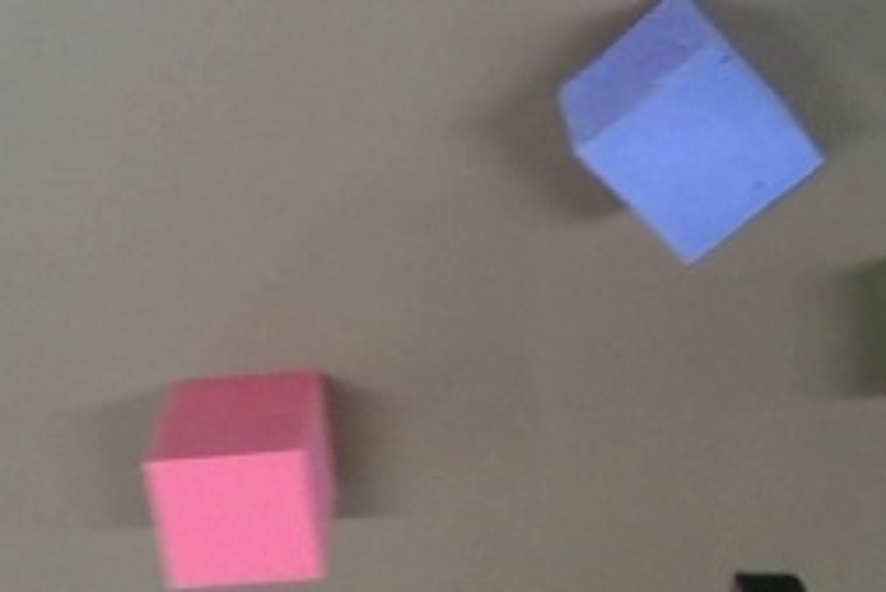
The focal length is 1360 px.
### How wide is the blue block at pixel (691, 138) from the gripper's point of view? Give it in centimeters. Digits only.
8.0

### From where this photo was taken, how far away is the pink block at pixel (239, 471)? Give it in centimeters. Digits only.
51.2

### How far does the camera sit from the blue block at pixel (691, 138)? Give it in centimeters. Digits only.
46.0

